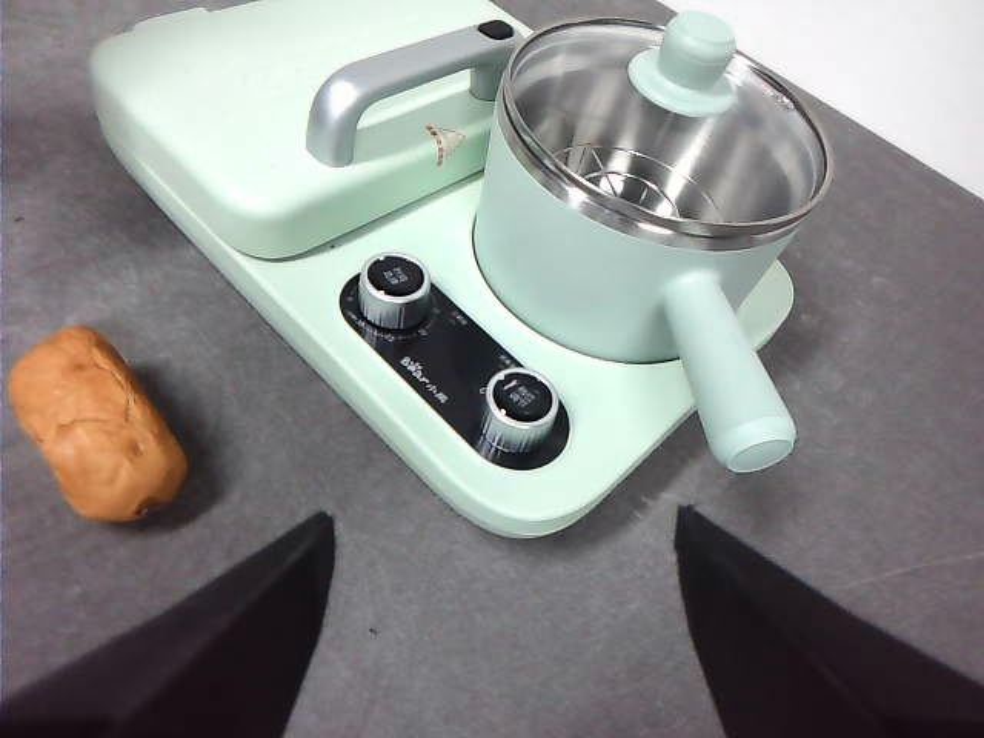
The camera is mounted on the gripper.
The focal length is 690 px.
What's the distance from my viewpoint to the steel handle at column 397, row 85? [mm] 338 millimetres
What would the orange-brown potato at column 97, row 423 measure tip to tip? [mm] 91 millimetres
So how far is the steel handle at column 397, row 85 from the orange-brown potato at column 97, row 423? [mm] 204 millimetres
